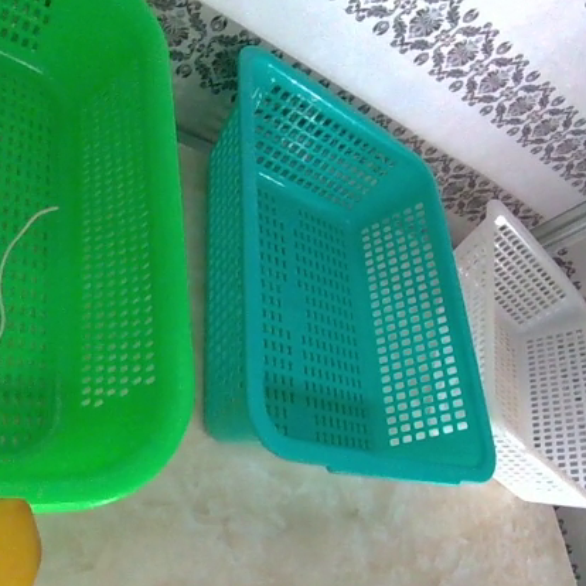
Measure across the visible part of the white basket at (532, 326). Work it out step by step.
Real size ≈ 36.5 cm
Edges: (511, 215), (564, 506)
Size in pixels = sqrt((564 - 511)^2 + (506 - 215)^2) = 296 px
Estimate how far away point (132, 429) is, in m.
0.296
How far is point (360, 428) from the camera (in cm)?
52.7
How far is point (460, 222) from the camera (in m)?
0.818
